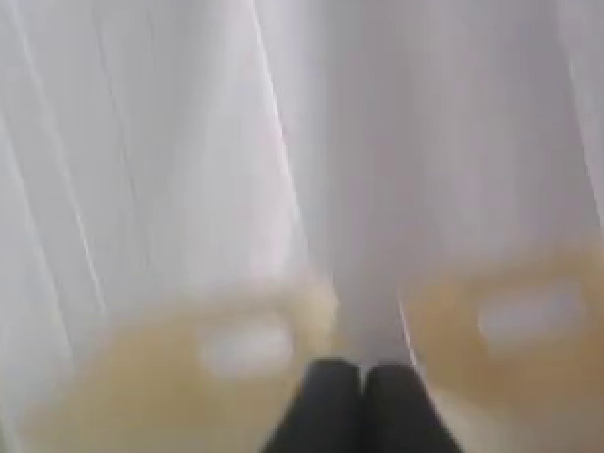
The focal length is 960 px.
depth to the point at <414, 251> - 30.0 in.
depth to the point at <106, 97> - 30.9 in.
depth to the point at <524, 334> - 26.2 in.
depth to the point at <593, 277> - 24.6 in.
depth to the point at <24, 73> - 31.1 in.
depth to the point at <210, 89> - 30.2 in.
